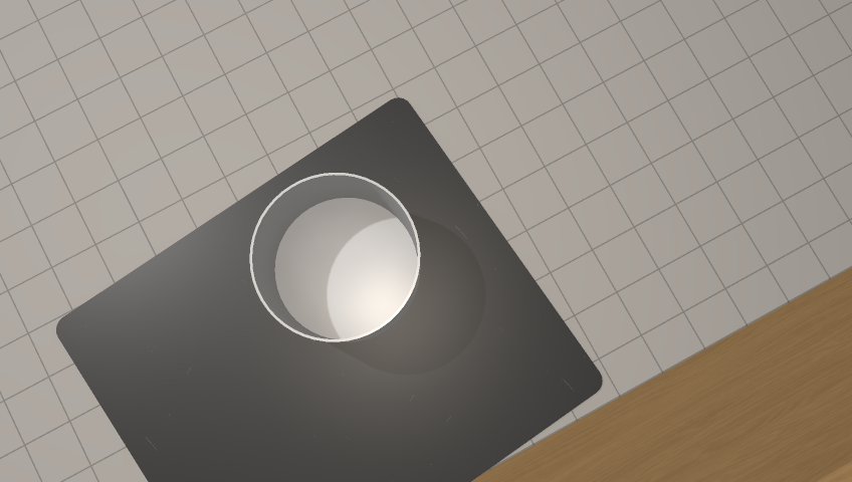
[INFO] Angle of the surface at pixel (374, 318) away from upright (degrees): 90°
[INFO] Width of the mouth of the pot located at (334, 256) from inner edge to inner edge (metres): 0.15 m
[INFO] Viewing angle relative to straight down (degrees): 8°
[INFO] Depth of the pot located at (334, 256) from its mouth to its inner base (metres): 0.11 m
